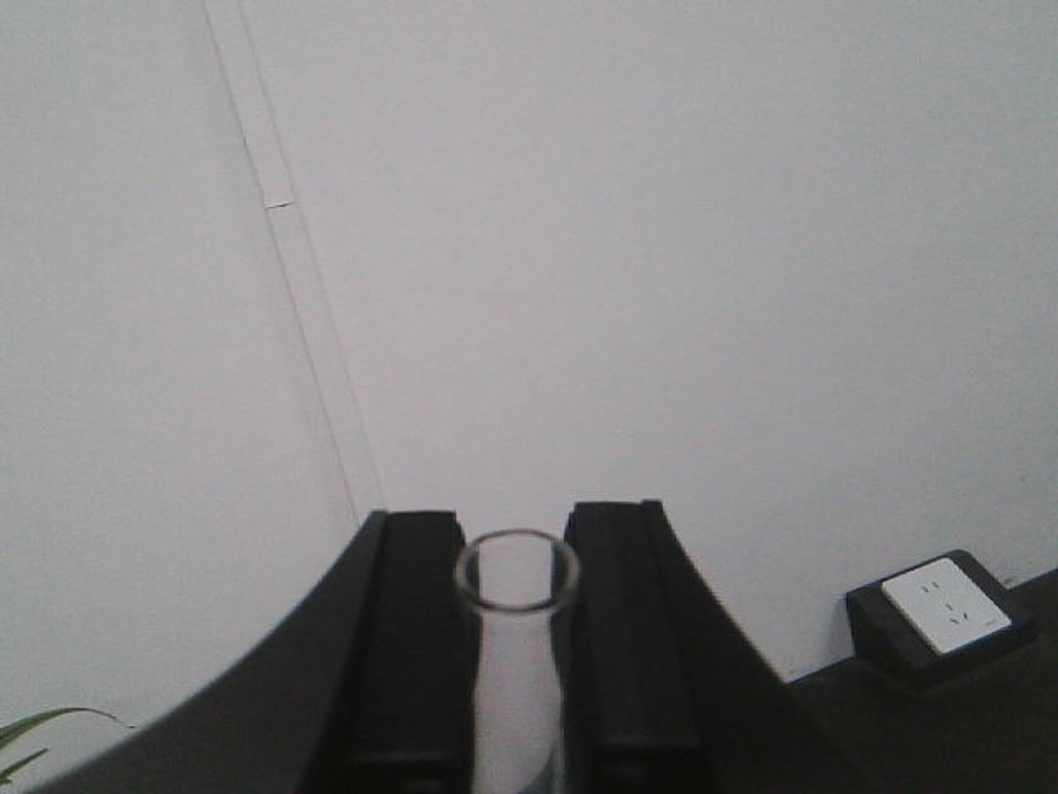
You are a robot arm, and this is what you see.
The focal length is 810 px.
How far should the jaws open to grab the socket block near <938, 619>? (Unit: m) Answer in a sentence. The width of the socket block near <938, 619> is 0.109 m.
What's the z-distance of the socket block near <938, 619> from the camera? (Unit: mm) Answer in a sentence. The socket block near <938, 619> appears at a camera distance of 803 mm.
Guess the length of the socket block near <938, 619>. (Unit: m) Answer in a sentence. The real-world length of the socket block near <938, 619> comes to approximately 0.159 m.
